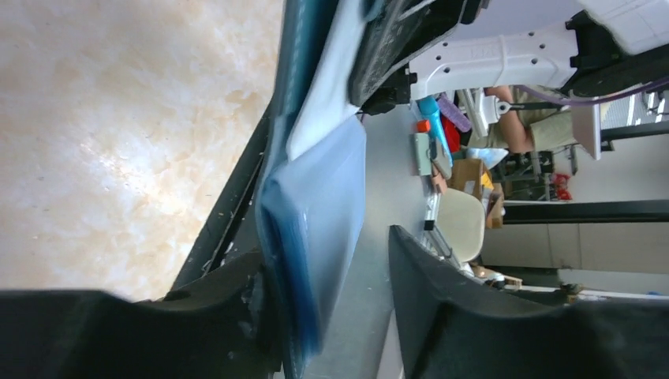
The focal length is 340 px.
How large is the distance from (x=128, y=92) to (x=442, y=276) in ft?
1.044

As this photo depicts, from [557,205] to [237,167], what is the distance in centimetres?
471.7

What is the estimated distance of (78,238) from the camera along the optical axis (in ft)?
0.852

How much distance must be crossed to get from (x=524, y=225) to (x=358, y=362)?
177.10 inches

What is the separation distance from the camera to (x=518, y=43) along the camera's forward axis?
412mm

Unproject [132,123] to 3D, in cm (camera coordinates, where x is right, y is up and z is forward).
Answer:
(-18.4, 5.8, 29.9)

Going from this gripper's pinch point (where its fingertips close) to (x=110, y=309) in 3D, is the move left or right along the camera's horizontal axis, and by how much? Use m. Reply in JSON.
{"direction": "left", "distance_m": 0.025}

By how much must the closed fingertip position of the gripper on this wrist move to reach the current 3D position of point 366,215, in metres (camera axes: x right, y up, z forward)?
(0.048, -0.028, 0.481)

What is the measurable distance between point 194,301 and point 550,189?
624.1 cm

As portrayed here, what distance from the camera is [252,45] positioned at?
42.7 centimetres

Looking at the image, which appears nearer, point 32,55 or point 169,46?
point 32,55

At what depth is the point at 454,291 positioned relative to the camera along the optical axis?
0.077 m

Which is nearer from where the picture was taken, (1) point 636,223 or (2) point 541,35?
(2) point 541,35

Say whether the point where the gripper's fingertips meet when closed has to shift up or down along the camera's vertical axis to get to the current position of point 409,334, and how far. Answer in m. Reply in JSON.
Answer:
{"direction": "down", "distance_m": 0.023}

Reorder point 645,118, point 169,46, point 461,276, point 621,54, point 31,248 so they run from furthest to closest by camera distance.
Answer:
point 645,118, point 621,54, point 169,46, point 31,248, point 461,276

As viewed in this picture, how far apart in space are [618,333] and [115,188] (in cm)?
33.2

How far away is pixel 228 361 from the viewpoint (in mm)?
65

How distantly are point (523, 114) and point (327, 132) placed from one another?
5.371 ft

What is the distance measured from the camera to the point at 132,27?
30.5 cm

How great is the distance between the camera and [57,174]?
251mm

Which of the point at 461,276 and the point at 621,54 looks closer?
the point at 461,276

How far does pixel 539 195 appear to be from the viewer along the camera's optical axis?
5454 millimetres

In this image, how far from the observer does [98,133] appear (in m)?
0.276

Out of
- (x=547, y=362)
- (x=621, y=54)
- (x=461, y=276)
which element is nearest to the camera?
(x=547, y=362)

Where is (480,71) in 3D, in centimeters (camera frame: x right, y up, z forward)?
(17.6, 14.8, 42.7)

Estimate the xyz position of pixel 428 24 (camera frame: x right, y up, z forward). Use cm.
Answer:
(4.4, 8.2, 16.9)

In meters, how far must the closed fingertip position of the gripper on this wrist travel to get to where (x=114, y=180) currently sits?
0.234
